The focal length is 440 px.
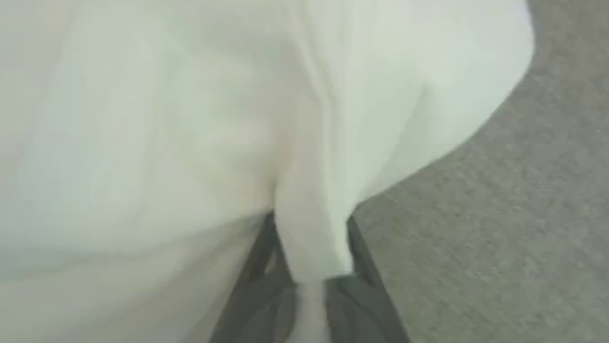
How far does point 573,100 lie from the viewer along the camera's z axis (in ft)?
0.347

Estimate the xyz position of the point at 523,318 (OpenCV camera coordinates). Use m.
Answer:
(0.048, 0.032, 0.095)

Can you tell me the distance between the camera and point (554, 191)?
100 mm

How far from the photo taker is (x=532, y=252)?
97mm

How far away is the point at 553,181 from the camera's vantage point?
3.94 inches

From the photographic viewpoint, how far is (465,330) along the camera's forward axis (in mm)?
93

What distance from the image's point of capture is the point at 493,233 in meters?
0.097

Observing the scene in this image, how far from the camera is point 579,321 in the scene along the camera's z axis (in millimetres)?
97

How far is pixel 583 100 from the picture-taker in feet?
0.346

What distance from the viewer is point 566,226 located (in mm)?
99
